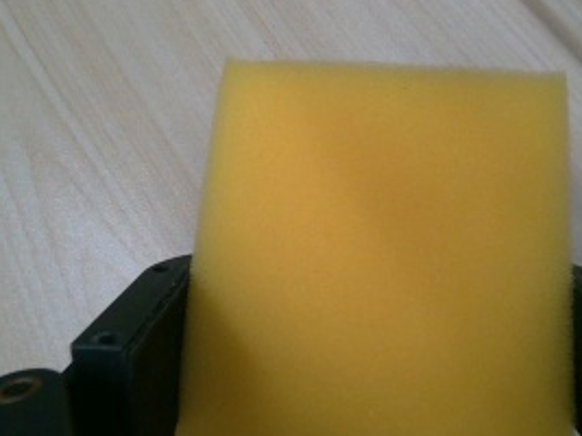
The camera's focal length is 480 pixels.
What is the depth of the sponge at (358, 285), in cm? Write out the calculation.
Physical span ≈ 6.7 cm
Edge pixels: (192, 285), (570, 285)
Apparent span = 570 - 192 = 378 px
Depth = focal length × physical span / apparent span = 480 × 6.7 / 378 = 8.5 cm
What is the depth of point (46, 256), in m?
0.142
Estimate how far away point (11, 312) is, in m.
0.139
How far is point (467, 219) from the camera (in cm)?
8.4
